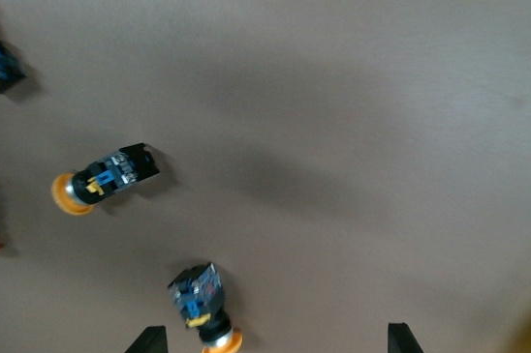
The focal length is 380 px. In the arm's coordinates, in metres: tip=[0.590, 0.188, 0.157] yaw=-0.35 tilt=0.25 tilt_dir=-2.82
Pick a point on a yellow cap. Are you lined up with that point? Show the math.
Yellow cap: pixel (62, 198)
Spot straight below the gripper: (323, 217)
Error right in the image ~ -0.215 m
Error up in the image ~ 0.017 m
Image right, in the arm's axes = (cos(yaw), sin(yaw)) = (cos(-0.35), sin(-0.35)) = (0.939, -0.343)
Image up, in the arm's axes = (-sin(yaw), cos(yaw)) = (0.343, 0.939)
Move = error right * image right + error up * image up = -0.215 * (0.939, -0.343) + 0.017 * (0.343, 0.939) = (-0.196, 0.090) m
Target = tip + move = (0.590, 0.188) + (-0.196, 0.090) = (0.394, 0.278) m
Length of the move = sqrt((-0.196)**2 + 0.090**2) = 0.216 m
Lined up (within 0.02 m)? 0.216 >= 0.02, so no
